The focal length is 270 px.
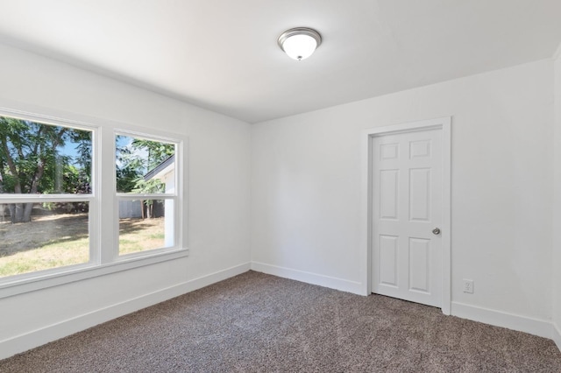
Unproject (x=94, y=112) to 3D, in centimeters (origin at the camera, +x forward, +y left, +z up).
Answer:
(265, 185, 74)

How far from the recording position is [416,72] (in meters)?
2.61

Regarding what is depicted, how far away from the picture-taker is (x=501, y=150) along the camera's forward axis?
101 inches

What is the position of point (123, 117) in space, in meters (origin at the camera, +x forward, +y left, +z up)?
(2.87, 1.69, 0.74)

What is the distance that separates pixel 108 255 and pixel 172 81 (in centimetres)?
192

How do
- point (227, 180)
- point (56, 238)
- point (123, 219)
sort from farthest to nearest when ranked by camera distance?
1. point (227, 180)
2. point (123, 219)
3. point (56, 238)

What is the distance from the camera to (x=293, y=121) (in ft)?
13.2

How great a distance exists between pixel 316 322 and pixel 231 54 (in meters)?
2.63

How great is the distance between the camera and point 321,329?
252 cm

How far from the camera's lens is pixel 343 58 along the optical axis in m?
2.33

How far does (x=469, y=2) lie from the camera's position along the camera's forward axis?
166 cm

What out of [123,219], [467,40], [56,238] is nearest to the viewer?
[467,40]

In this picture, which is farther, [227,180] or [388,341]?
[227,180]

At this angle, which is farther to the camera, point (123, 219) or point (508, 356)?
point (123, 219)

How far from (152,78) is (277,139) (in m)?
1.96

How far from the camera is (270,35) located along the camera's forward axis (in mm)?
1996

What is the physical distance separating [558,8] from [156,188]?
3.85m

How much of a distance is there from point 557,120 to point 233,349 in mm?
3342

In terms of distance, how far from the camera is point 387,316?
277 cm

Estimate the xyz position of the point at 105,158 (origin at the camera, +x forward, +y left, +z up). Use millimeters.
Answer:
(2756, 1805, 294)

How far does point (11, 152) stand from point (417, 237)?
160 inches

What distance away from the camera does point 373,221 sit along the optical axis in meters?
3.40

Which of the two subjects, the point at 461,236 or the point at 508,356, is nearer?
the point at 508,356
